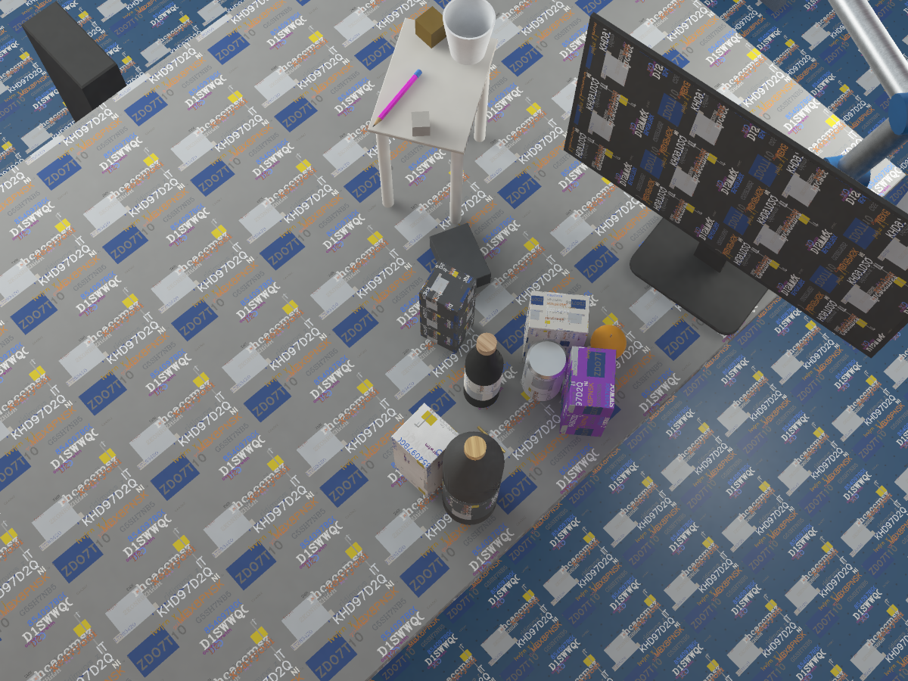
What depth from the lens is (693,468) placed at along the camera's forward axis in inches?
111.88

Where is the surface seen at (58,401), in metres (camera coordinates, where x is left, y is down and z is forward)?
(0.652, 0.101, 1.925)

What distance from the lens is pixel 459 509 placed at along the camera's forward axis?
1.772 metres

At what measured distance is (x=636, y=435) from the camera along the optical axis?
286.9 centimetres

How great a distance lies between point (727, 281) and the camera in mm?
2005

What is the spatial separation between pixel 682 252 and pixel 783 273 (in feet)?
0.706

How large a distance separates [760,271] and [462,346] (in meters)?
0.504

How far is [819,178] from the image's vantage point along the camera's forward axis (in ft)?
5.261

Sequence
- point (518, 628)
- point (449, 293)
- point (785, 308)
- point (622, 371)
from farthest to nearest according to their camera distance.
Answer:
point (785, 308), point (518, 628), point (622, 371), point (449, 293)

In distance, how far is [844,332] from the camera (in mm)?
1876

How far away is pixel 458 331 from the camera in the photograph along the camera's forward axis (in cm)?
187.9

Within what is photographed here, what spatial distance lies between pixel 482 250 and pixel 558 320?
0.901 ft

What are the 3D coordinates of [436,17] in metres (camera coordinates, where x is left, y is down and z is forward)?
(0.027, -0.505, 1.825)

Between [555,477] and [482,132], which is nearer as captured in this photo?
[555,477]

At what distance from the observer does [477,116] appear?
2.029 metres

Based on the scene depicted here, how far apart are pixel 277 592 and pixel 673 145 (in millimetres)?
922

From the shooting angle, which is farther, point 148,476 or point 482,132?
point 482,132
